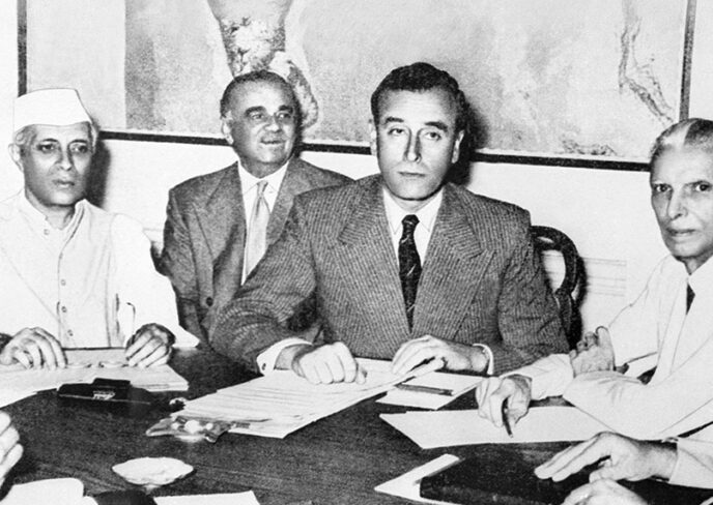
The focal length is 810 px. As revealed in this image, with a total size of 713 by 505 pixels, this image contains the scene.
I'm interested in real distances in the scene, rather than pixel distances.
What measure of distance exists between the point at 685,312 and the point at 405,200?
0.73 m

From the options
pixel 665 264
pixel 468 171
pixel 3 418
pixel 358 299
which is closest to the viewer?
pixel 3 418

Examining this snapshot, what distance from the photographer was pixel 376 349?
2.00m

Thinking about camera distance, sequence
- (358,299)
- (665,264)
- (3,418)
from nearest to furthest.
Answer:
(3,418)
(665,264)
(358,299)

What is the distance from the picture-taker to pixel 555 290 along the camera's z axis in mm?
2279

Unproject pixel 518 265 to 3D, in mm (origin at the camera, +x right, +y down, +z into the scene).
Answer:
(399, 32, 2000)

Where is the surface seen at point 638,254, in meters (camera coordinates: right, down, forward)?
(0.76, 0.00, 2.19)

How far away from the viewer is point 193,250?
2.57 meters

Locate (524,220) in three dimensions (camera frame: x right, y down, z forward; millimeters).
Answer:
(417, -78, 2014)

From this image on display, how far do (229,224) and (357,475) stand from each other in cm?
160

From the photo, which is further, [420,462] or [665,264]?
[665,264]

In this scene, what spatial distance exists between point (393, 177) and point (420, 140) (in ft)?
0.37

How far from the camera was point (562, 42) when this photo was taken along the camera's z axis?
2.25 metres

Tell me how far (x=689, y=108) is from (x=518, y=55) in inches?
20.2

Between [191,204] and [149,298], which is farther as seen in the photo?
[191,204]

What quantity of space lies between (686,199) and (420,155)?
719mm

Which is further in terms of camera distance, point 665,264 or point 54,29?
point 54,29

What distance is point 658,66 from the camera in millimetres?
2104

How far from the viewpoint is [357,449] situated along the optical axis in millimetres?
1147

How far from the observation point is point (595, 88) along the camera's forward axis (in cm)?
224

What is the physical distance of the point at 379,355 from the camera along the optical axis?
200cm

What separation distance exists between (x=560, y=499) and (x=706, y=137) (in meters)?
0.82

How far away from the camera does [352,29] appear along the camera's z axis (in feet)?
8.11
